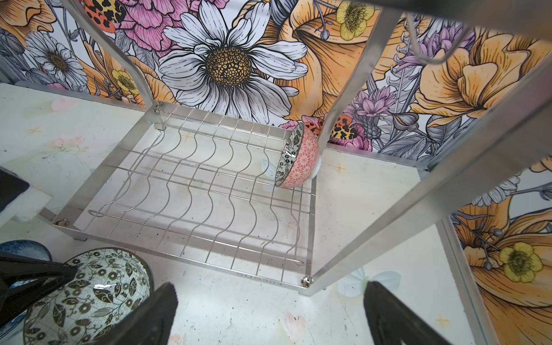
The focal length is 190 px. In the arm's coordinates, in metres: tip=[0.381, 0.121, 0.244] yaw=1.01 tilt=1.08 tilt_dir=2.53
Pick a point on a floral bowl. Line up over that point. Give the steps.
Floral bowl: pixel (300, 162)
Going straight down, the gripper lands at: (254, 317)
Gap right in the picture ≈ 0.060 m
Gap up in the picture ≈ 0.184 m
Picture right, in the arm's axes = (cos(yaw), sin(yaw)) = (cos(1.01), sin(1.01)) = (0.532, 0.847)
Picture up, in the arm's axes = (-sin(yaw), cos(yaw)) = (-0.847, 0.532)
Move = gap right · picture right + gap up · picture up = 0.060 · (0.532, 0.847) + 0.184 · (-0.847, 0.532) = (-0.124, 0.149) m
Target = tip + move = (0.381, 0.121) + (-0.124, 0.149) = (0.257, 0.270) m
Length of the move = √((-0.124)² + 0.149²) = 0.194 m
Lined up before the move (within 0.02 m)? 0.194 ≥ 0.02, so no
